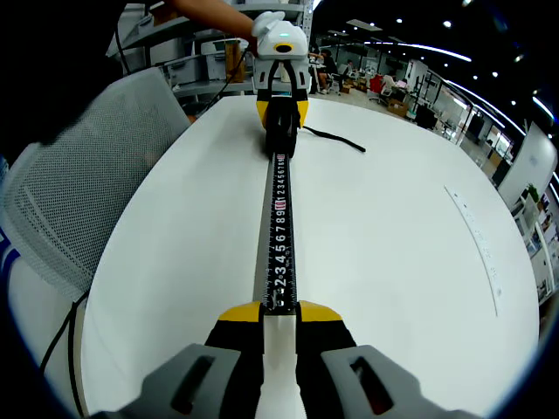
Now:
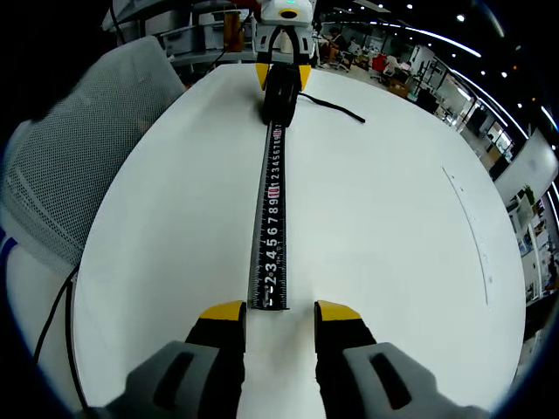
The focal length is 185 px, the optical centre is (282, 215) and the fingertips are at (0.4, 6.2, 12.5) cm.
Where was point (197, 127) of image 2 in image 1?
[203, 162]
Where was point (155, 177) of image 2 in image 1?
[163, 213]
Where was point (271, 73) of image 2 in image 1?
[270, 108]
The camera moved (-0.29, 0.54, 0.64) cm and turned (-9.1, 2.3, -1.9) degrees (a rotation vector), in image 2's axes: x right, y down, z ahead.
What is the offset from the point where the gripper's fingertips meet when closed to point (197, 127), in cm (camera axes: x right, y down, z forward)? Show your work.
Same point in image 1: (203, 162)
Lens distortion: too large to triangulate
Depth by eye ≈ 22.4 cm
Right of the camera ≈ -12.1 cm
Down from the camera ≈ -12.6 cm
From the fingertips = (right, down, depth) - fingertips = (-12.1, -12.6, 22.4) - (0.4, 6.2, 12.5) = (-12.5, -18.8, 9.9) cm
Would closing now pinch that exact spot? no
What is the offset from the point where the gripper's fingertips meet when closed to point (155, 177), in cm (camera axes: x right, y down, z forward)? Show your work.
Same point in image 1: (163, 213)
Lens distortion: too large to triangulate
Depth by eye ≈ 17.1 cm
Right of the camera ≈ -14.4 cm
Down from the camera ≈ -4.3 cm
From the fingertips = (right, down, depth) - fingertips = (-14.4, -4.3, 17.1) - (0.4, 6.2, 12.5) = (-14.8, -10.5, 4.6) cm
Would closing now pinch that exact spot? no
